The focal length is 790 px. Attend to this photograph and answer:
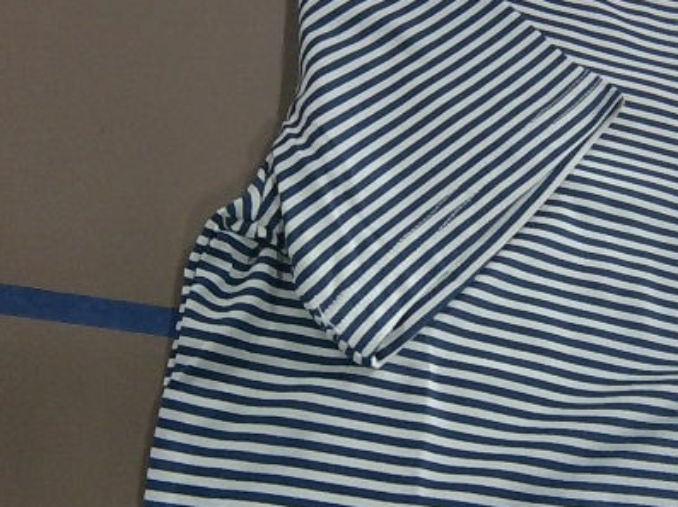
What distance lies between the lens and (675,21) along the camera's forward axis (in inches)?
14.09

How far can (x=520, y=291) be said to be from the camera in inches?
11.54

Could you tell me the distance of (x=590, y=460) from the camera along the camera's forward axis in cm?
27.7

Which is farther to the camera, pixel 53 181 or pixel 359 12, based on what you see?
pixel 359 12

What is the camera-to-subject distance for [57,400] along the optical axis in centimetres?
25.7

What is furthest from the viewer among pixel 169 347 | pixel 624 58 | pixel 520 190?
pixel 624 58

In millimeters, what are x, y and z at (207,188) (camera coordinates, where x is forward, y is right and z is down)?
(290, -47, -23)

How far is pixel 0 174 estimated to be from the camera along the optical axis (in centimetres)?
27.8

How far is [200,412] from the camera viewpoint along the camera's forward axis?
0.262m

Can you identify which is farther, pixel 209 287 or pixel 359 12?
pixel 359 12

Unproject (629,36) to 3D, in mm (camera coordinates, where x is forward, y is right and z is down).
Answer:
(349, 130, -98)

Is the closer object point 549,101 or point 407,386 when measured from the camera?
point 407,386

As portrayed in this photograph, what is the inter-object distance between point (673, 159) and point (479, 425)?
147mm

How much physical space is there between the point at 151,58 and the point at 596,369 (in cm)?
20.3

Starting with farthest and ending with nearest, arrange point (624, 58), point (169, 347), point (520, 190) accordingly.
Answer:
point (624, 58) > point (520, 190) > point (169, 347)

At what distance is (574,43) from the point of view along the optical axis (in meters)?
0.341

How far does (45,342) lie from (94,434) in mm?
34

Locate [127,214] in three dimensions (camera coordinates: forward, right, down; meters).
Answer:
(0.281, -0.073, -0.014)

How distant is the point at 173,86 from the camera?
0.989 ft

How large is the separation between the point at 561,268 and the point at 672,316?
4.8 cm

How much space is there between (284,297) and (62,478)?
8.9 cm

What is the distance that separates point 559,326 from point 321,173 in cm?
10.5

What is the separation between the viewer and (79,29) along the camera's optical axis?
30.2 cm
